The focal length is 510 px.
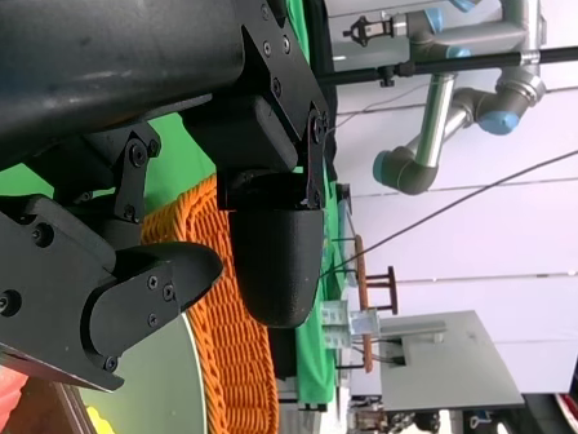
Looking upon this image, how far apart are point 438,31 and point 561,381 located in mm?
1774

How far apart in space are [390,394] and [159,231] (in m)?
1.25

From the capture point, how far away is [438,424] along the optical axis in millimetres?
5585

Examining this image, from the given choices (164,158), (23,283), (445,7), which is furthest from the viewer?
(445,7)

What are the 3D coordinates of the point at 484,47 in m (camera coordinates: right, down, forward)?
(0.634, -0.552, 1.677)

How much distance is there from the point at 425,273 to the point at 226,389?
177.1 centimetres

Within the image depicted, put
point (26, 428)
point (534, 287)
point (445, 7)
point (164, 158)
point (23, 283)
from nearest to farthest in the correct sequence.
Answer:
point (23, 283), point (26, 428), point (164, 158), point (445, 7), point (534, 287)

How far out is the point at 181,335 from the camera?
0.29 metres

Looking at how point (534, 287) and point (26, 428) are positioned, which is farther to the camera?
point (534, 287)

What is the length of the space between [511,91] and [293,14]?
100.8cm

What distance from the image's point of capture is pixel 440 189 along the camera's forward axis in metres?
2.15

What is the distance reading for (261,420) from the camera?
21.22 inches

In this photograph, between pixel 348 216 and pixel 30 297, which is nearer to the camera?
pixel 30 297

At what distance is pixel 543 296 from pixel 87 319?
7.745 feet

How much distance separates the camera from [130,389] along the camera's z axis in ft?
0.99

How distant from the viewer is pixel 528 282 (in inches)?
84.08

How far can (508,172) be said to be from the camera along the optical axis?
2.08 m

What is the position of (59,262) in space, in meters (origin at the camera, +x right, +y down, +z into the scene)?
(-0.040, 0.008, 0.085)

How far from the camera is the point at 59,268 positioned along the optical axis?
0.09 metres

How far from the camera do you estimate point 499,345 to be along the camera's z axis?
2310mm

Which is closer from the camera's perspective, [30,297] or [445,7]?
[30,297]

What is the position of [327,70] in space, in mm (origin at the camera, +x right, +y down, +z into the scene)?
(100, -391, 1357)

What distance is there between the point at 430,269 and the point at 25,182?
6.692 feet
